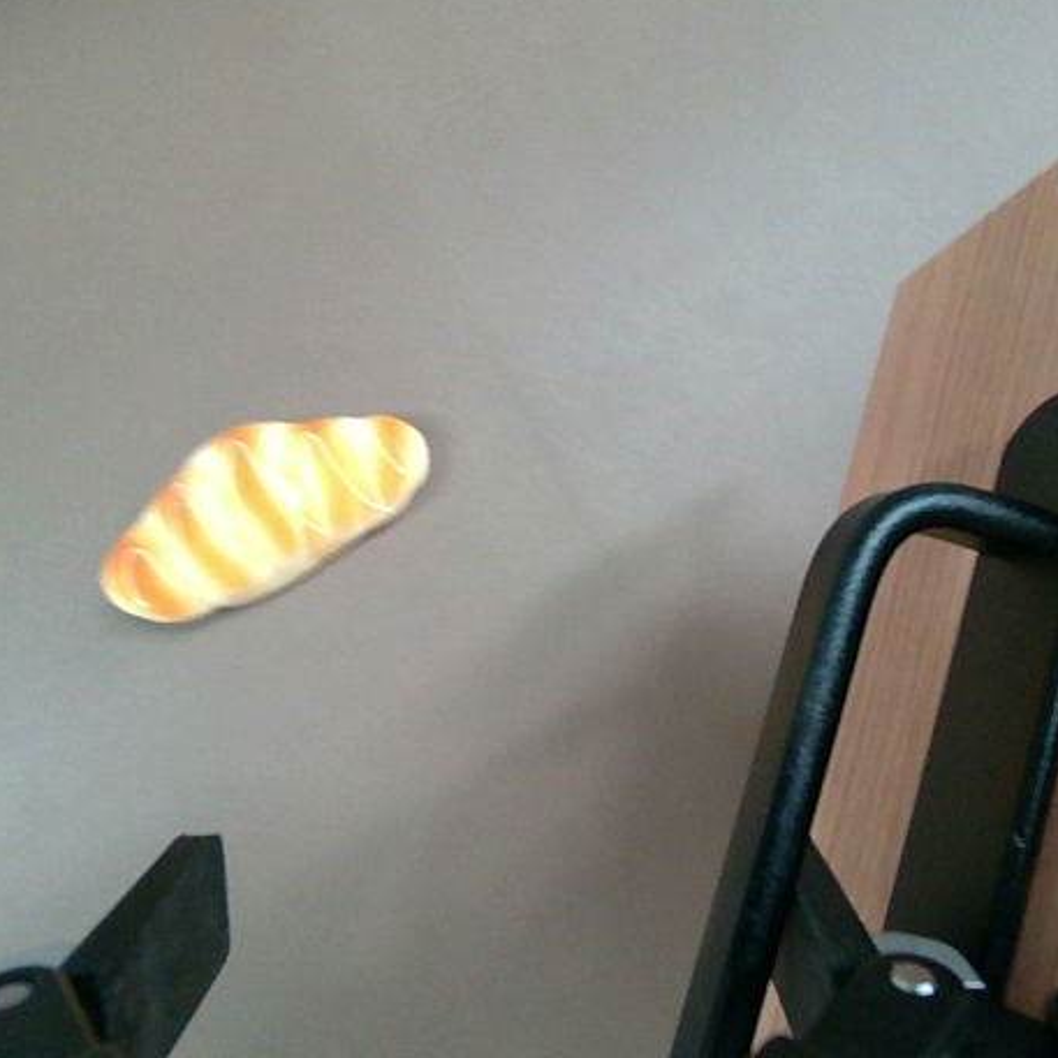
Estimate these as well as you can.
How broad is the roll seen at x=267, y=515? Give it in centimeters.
Just about 6.5 cm.
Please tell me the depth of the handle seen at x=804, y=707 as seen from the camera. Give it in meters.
Roughly 0.124 m.
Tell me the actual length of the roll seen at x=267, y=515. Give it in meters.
About 0.130 m.
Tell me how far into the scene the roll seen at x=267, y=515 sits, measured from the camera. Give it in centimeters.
That's 34.4 cm.
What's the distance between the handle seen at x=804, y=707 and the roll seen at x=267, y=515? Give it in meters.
That's roughly 0.264 m.
